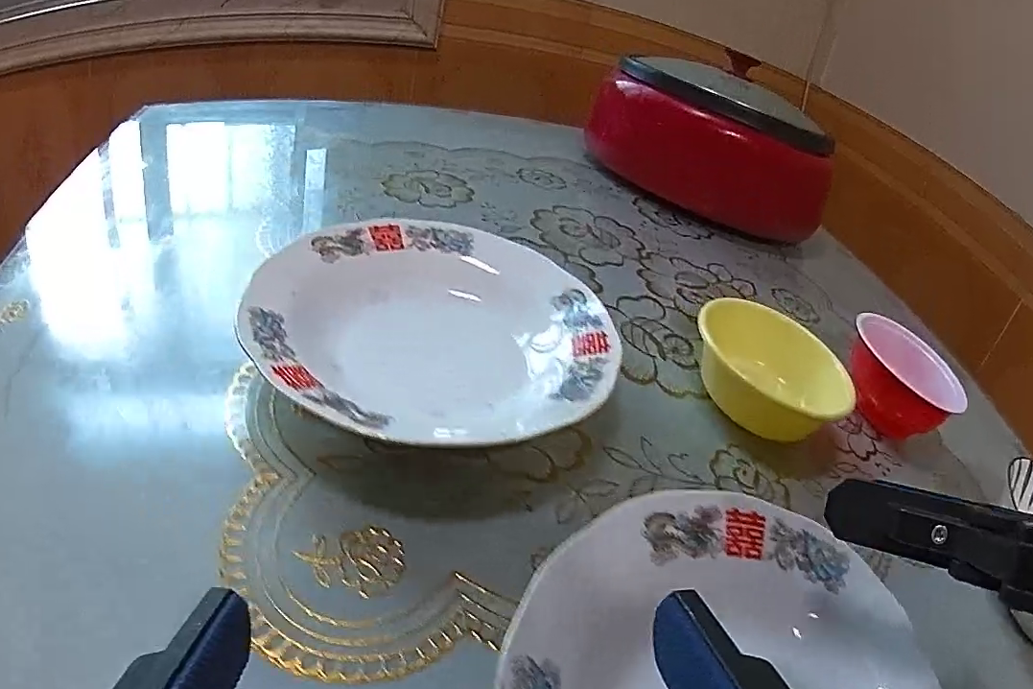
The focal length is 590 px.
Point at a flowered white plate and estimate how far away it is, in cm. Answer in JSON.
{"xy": [404, 331], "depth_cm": 33.6}
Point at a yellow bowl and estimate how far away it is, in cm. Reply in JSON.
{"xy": [766, 370], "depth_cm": 37.9}
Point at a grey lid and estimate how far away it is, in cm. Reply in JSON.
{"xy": [696, 84], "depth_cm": 51.4}
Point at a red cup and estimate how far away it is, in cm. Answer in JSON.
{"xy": [904, 388], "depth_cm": 32.8}
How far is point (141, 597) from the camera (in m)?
0.207
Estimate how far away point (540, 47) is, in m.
1.193
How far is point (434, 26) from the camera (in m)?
1.117
